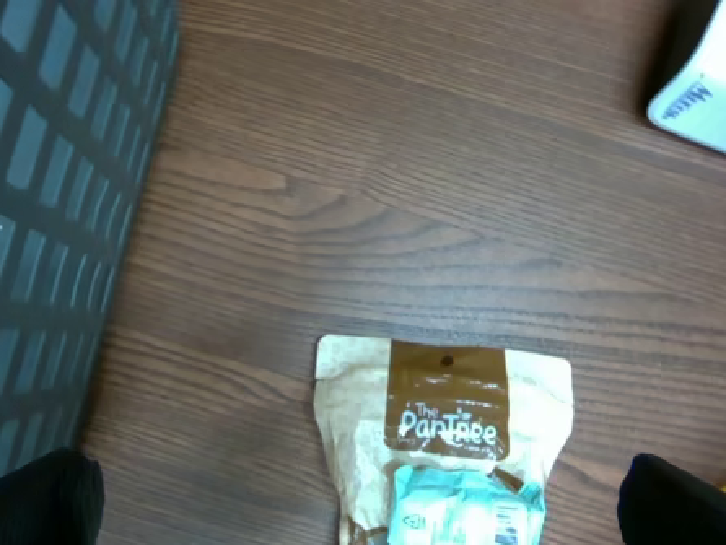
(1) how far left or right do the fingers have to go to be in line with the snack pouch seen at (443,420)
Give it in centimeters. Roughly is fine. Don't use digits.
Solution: Five centimetres right
